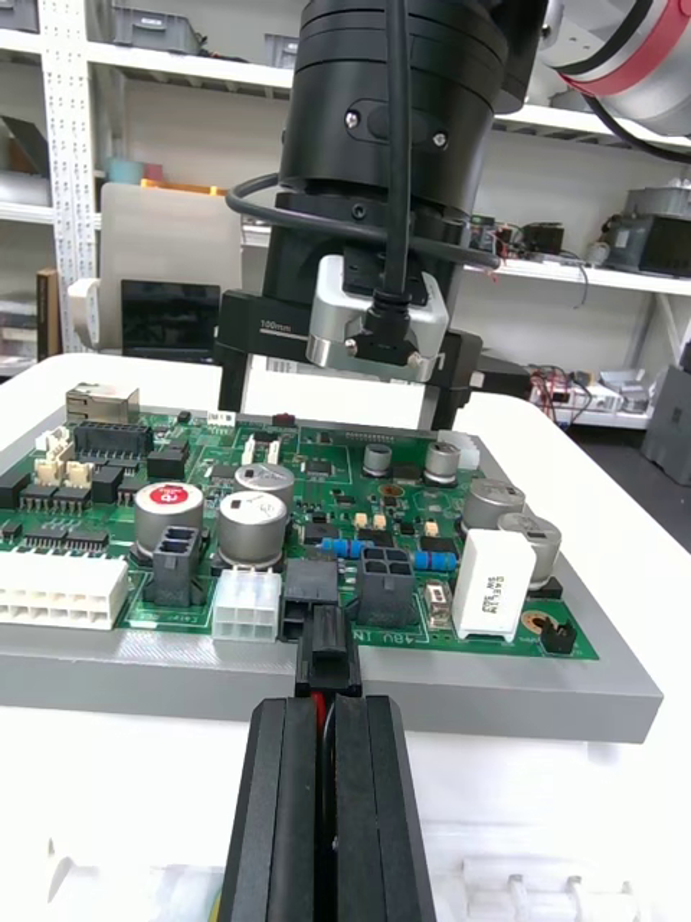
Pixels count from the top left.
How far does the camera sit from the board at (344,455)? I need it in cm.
Relative to the camera, the board at (344,455) sits at a depth of 23.8 centimeters.
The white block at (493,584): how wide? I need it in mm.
To fit around the white block at (493,584), the fingers should spread 16 millimeters.
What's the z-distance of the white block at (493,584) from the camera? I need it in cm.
Looking through the camera, the white block at (493,584) is about 13.4 centimeters away.
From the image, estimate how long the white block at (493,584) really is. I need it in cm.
The longest measurement of the white block at (493,584) is around 2.6 centimeters.
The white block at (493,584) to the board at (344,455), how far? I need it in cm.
The direct distance between the white block at (493,584) and the board at (344,455) works out to 11.4 centimeters.
